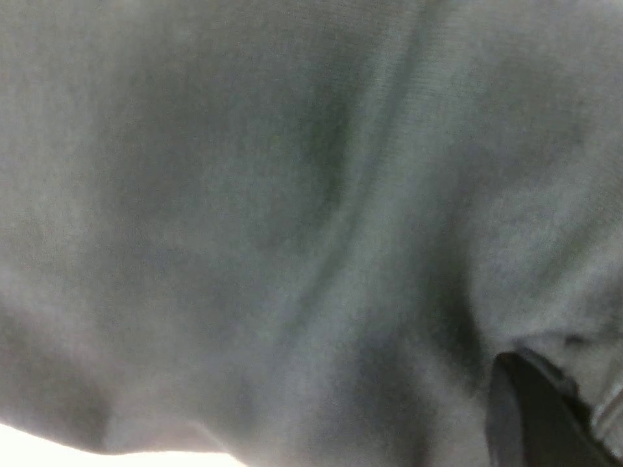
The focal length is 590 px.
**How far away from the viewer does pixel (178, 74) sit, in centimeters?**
Approximately 11.7 cm

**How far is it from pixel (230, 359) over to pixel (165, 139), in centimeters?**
Approximately 5.1 cm

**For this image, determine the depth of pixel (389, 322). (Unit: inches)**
Approximately 4.8 in

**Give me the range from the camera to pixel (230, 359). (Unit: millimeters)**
Approximately 135 mm

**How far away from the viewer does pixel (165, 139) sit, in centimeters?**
Approximately 12.1 cm

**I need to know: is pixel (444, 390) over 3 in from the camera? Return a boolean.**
True

